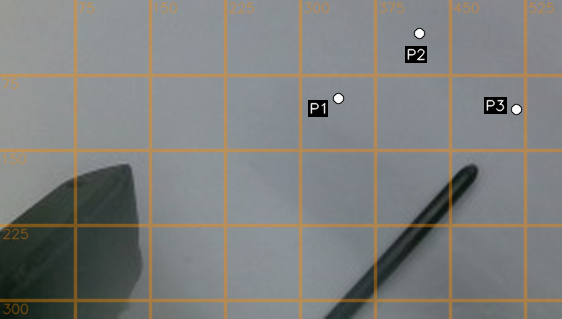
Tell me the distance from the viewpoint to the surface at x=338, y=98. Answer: About 174 mm.
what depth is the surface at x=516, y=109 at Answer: About 161 mm.
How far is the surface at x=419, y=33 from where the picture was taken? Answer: About 176 mm.
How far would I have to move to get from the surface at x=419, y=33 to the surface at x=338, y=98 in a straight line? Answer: About 38 mm.
